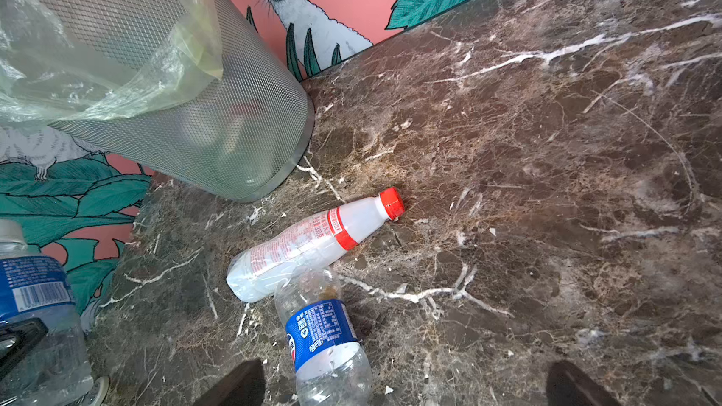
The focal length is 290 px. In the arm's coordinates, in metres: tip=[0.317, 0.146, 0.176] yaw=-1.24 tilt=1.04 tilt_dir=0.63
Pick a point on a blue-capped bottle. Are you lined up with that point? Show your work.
Blue-capped bottle: pixel (334, 375)
Spot straight below the gripper: (493, 378)
Error right in the picture ≈ -0.112 m
Error up in the picture ≈ 0.003 m
Picture right, in the arm's axes = (cos(yaw), sin(yaw)) = (cos(-1.24), sin(-1.24)) = (0.325, -0.946)
Picture up, in the arm's axes = (-sin(yaw), cos(yaw)) = (0.946, 0.325)
Move = error right × picture right + error up × picture up = -0.112 × (0.325, -0.946) + 0.003 × (0.946, 0.325) = (-0.034, 0.107) m
New position = tip + move = (0.317, 0.146) + (-0.034, 0.107) = (0.283, 0.253) m
Length of the move = √((-0.034)² + 0.107²) = 0.112 m
Lined up (within 0.02 m)? 0.112 ≥ 0.02, so no
